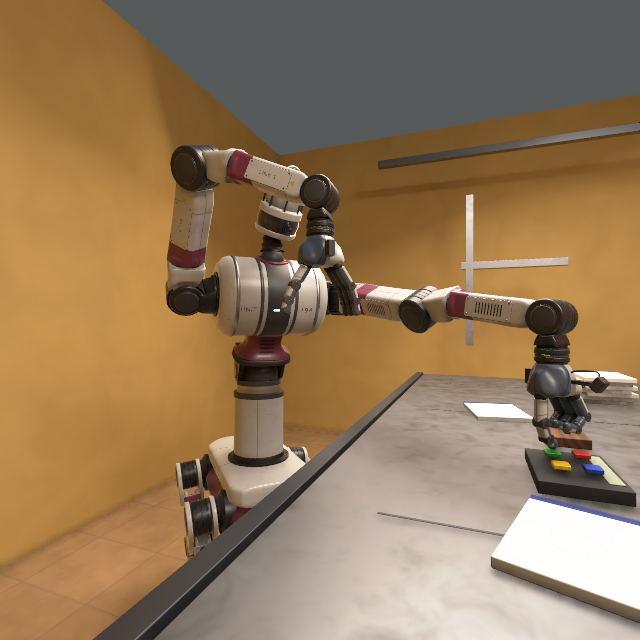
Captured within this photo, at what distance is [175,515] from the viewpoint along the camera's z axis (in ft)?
6.724

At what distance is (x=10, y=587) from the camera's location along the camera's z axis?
1486 mm

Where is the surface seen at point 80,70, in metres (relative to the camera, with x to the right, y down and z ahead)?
(-1.162, -1.210, 1.921)

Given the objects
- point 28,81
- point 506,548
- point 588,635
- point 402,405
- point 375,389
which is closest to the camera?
point 588,635

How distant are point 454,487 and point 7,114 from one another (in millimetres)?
2106

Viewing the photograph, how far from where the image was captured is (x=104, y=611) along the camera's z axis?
136.5 cm

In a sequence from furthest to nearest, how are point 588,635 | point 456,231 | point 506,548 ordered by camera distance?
point 456,231 → point 506,548 → point 588,635

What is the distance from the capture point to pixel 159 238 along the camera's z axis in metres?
2.404

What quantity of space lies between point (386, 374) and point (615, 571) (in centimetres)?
308.6

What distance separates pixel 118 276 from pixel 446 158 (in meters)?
2.298

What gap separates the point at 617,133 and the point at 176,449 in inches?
133.96

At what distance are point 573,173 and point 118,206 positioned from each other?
3.153 metres

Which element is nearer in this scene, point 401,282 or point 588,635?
point 588,635

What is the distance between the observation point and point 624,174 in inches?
113.02

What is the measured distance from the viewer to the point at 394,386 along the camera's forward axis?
3456 mm

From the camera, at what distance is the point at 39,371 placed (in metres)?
1.740

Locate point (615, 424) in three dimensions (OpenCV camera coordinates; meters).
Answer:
(0.814, 0.288, 1.091)

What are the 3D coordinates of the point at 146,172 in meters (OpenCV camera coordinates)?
(-1.011, -0.860, 2.309)

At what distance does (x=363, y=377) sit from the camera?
3.558 m

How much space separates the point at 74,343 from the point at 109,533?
91.4 centimetres

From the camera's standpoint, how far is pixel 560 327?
715 millimetres

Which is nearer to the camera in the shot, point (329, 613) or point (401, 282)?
point (329, 613)
